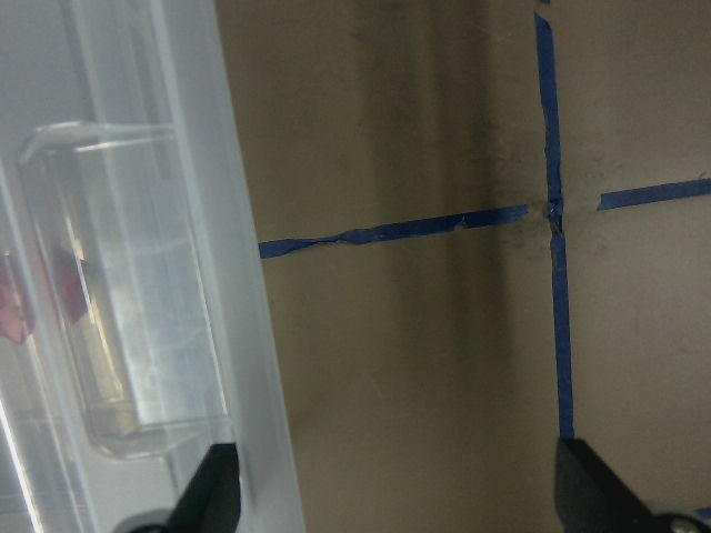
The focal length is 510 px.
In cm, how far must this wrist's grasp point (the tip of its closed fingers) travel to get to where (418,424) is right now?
19.1

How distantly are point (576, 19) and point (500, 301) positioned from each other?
0.174 m

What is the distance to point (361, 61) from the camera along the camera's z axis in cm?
29.6

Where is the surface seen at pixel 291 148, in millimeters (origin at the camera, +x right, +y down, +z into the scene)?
(-42, -68, 303)

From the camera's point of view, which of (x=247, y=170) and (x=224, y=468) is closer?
(x=224, y=468)

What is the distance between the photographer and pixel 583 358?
341 mm

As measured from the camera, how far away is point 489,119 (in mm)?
307

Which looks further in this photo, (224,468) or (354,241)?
(354,241)

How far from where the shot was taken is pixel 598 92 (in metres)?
0.308

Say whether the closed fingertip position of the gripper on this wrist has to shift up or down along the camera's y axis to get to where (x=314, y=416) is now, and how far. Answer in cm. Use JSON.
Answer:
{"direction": "down", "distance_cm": 4.1}

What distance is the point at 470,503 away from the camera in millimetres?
357

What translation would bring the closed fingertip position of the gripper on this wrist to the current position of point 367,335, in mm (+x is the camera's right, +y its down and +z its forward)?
(-8, -13, 169)

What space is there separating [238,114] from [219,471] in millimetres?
221

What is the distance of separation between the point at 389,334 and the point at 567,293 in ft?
0.386

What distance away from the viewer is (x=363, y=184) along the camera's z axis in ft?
1.017

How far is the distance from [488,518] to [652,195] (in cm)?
24.3

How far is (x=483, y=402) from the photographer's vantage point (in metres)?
0.342

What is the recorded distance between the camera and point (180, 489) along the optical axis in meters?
0.324

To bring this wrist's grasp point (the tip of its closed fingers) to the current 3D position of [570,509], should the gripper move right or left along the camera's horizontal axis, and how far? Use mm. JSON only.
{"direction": "right", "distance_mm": 45}

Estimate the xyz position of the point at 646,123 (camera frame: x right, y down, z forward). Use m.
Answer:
(0.174, -0.085, 0.313)

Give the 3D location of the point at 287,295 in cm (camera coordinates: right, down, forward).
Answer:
(-4.7, 2.0, 32.0)

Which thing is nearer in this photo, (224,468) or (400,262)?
(224,468)

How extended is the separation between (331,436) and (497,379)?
11.6cm

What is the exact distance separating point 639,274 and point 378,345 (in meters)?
0.175

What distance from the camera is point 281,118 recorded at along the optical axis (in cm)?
29.9
